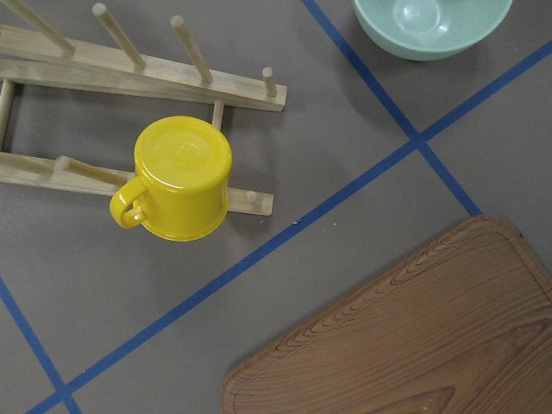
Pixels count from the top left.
In this picture, how far from the camera is the surface at 153,371? [mm] Answer in a sentence.
Its depth is about 363 mm.
Who's farther from the camera here, the surface at 500,259 or the surface at 226,151? Answer in a sentence.
The surface at 500,259 lies farther out.
Please tell me the depth of the surface at 161,21 as seen from the camera. [mm] Answer in a sentence.
That's 397 mm.
Tell me the depth offset from the surface at 141,137 to the surface at 323,74. [mm] Tell me briefly.
About 108 mm.
camera to the surface at 512,160 distance pls
[mm] Tell me briefly.
Estimated at 361 mm.
